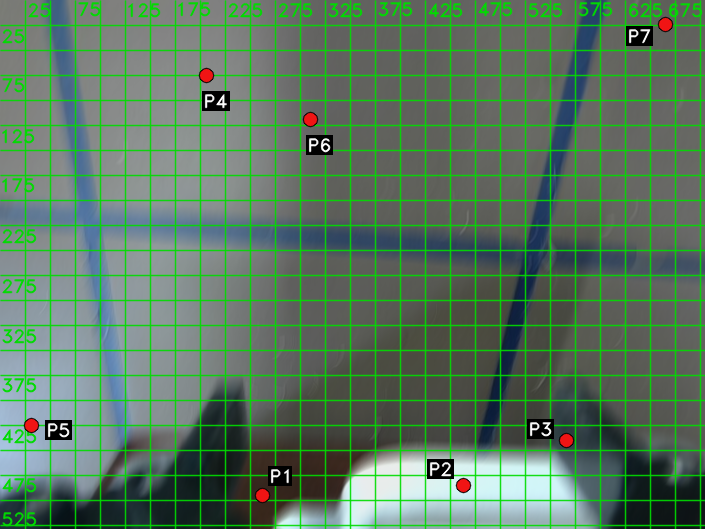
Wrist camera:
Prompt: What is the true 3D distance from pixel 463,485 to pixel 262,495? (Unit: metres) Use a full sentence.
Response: In the real scene, pixel 463,485 and pixel 262,495 are separated by 0.168 m, point to point.

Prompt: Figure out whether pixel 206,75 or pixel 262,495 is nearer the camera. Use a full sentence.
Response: Between pixel 262,495 and pixel 206,75, the lens is nearest to pixel 206,75.

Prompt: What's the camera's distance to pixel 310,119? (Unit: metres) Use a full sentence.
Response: The photo places pixel 310,119 at a depth of 0.250 m.

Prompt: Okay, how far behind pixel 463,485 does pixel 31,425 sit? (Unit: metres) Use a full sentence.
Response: Seen from the camera, pixel 31,425 lies further off than pixel 463,485 by about 0.145 m.

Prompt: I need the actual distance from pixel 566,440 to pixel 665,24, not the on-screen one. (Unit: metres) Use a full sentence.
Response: In the real scene, pixel 566,440 and pixel 665,24 are separated by 0.197 m, point to point.

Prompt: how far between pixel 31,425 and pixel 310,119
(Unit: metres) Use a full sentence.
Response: The vector from pixel 31,425 to pixel 310,119 has a length of 0.281 m.

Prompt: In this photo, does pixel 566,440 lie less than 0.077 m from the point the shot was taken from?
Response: No

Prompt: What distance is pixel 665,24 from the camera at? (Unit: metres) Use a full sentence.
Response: The depth of pixel 665,24 is 0.227 m.

